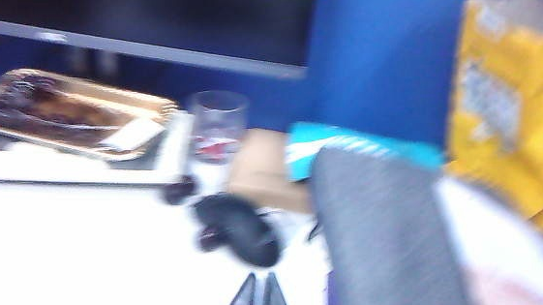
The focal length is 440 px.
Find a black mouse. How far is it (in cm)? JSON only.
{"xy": [230, 219], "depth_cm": 49.5}
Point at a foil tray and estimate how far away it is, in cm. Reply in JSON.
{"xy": [135, 105], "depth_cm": 61.7}
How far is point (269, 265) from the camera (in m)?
0.48
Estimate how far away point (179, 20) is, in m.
0.54
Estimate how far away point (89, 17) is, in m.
0.55
